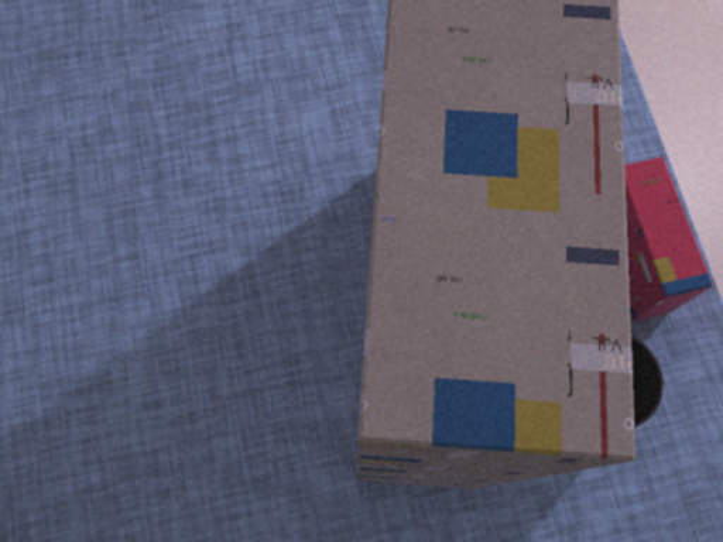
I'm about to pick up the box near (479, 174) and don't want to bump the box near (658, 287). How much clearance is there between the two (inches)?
~2.3 inches.
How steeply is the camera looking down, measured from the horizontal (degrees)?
~73°.
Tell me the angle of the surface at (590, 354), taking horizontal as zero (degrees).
~0°.
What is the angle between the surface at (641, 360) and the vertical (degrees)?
~1°.
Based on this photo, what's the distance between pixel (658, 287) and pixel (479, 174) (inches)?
~8.3 inches.
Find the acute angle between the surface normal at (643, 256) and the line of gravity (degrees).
~89°.
